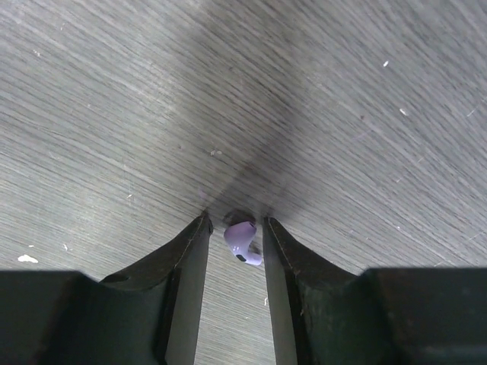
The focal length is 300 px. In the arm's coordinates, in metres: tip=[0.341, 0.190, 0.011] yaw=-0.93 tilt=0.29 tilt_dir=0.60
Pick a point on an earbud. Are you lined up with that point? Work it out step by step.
Earbud: at (239, 236)
Spot straight below the gripper: (235, 221)
Gap right in the picture ≈ 0.002 m
Gap up in the picture ≈ -0.003 m
Picture right, in the arm's axes = (cos(yaw), sin(yaw)) = (cos(-0.93), sin(-0.93)) = (0.598, -0.802)
Picture up, in the arm's axes = (-sin(yaw), cos(yaw)) = (0.802, 0.598)
Move = gap right × picture right + gap up × picture up = 0.002 × (0.598, -0.802) + (-0.003) × (0.802, 0.598) = (-0.001, -0.003) m
Target = tip + move = (0.341, 0.190) + (-0.001, -0.003) = (0.340, 0.187) m
Distance to move = √((-0.001)² + (-0.003)²) = 0.003 m
Lined up (within 0.02 m)? 0.003 < 0.02, so yes
